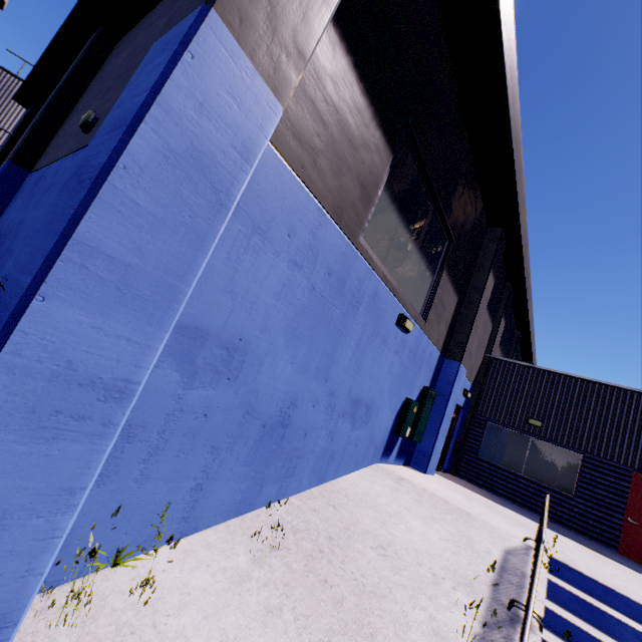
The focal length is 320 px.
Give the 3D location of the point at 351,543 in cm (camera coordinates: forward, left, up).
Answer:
(459, -44, -318)

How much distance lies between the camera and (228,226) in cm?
355

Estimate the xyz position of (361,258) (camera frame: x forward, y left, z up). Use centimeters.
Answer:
(567, -72, 111)

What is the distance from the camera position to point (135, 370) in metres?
2.61

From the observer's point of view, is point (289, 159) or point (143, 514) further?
point (289, 159)

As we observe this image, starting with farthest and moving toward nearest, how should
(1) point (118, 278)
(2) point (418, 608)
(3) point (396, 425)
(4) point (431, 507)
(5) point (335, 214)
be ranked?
1. (3) point (396, 425)
2. (4) point (431, 507)
3. (5) point (335, 214)
4. (2) point (418, 608)
5. (1) point (118, 278)

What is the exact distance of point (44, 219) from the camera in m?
2.62

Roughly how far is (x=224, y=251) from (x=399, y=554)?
15.8ft

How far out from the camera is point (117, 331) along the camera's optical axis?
8.04 feet

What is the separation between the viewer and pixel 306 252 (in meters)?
4.58

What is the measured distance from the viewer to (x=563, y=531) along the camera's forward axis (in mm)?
9664

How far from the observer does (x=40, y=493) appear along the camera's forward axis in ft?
7.44

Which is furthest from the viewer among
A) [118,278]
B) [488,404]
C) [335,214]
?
[488,404]

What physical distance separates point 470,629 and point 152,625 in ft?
10.5

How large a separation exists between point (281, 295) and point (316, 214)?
1290mm

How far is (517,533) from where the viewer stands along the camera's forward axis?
6.39 metres

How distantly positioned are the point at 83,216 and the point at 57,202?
2.42ft

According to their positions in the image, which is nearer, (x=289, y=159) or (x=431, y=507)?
(x=289, y=159)

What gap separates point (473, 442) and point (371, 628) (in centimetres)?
1104

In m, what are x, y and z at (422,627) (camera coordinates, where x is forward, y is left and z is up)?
(3.49, -1.11, -3.34)

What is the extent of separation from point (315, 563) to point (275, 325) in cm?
305

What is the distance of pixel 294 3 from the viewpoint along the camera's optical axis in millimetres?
3090

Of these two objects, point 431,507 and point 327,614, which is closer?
point 327,614
